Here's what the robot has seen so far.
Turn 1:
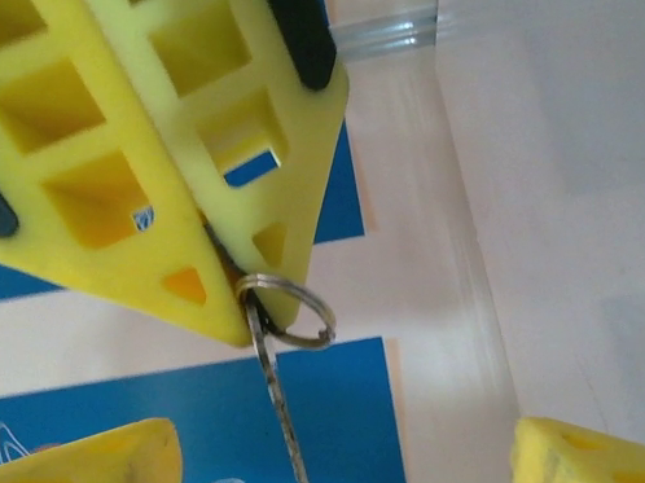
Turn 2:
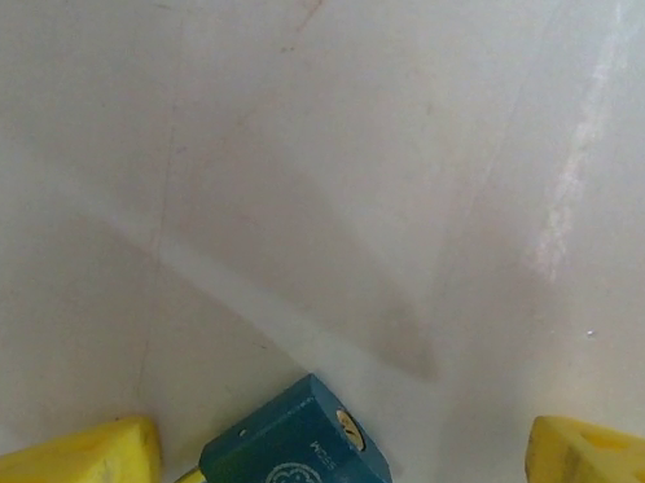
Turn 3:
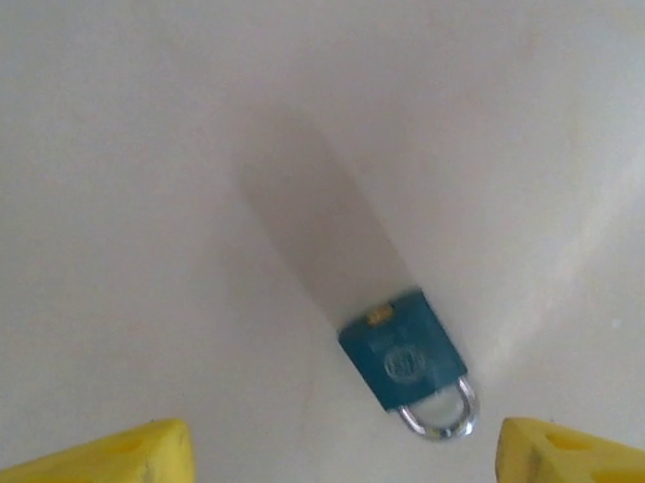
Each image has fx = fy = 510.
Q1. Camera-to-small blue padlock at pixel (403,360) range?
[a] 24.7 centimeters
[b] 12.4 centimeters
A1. [b] 12.4 centimeters

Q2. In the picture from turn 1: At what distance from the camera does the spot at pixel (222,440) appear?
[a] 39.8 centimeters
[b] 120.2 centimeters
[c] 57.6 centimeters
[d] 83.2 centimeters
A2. [c] 57.6 centimeters

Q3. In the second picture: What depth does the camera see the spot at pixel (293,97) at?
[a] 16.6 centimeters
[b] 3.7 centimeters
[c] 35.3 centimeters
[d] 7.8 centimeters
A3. [d] 7.8 centimeters

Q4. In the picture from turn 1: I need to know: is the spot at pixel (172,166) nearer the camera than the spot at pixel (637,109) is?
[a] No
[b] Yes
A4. [b] Yes

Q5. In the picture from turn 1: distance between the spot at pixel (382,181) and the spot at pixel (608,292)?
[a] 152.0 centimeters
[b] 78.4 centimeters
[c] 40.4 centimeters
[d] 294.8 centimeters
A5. [c] 40.4 centimeters

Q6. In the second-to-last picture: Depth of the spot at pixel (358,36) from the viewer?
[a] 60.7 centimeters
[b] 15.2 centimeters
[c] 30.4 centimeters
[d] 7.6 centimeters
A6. [d] 7.6 centimeters

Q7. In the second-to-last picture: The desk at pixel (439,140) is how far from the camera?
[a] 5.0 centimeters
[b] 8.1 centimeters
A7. [b] 8.1 centimeters

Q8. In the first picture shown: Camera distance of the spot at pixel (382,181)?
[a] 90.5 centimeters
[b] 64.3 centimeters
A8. [b] 64.3 centimeters

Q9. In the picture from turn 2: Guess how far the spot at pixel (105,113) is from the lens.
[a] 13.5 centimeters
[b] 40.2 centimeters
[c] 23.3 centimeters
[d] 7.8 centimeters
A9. [d] 7.8 centimeters

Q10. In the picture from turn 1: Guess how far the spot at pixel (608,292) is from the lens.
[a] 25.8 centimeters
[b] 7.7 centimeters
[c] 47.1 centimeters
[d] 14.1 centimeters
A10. [a] 25.8 centimeters

